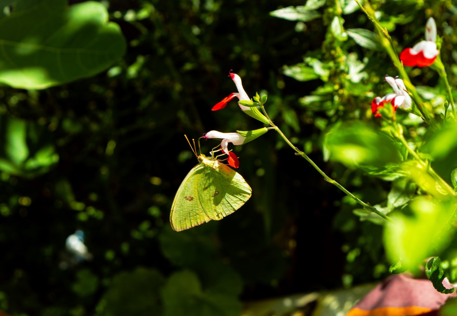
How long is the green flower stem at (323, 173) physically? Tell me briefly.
Looks like 7.2 centimetres.

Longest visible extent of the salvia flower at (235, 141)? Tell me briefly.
2.9 centimetres end to end.

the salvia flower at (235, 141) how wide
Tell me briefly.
My estimate is 1.5 centimetres.

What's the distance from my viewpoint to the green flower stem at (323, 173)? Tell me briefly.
Maybe 25.3 centimetres.

